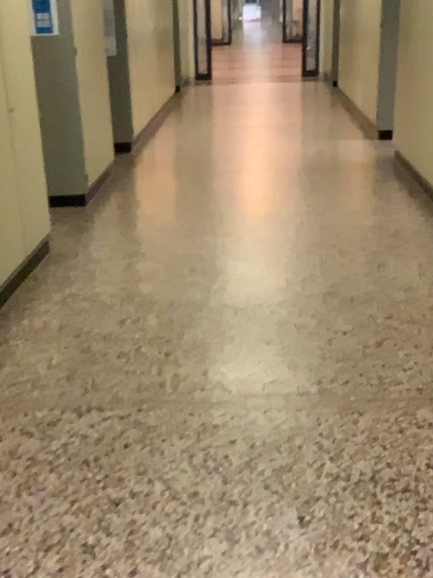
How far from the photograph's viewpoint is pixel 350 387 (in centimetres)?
341

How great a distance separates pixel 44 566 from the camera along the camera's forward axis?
91.8 inches

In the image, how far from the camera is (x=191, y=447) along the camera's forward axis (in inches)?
117

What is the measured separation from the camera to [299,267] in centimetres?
493

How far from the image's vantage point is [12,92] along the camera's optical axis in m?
4.83

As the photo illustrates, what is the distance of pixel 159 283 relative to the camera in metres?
4.73

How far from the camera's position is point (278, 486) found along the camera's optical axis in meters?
2.72

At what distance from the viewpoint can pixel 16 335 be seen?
4064 mm

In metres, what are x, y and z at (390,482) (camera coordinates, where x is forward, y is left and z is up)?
(2.72, -0.56, -0.63)

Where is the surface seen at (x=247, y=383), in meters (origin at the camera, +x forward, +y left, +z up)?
(3.48, -0.13, -0.39)

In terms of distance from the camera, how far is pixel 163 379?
11.6ft
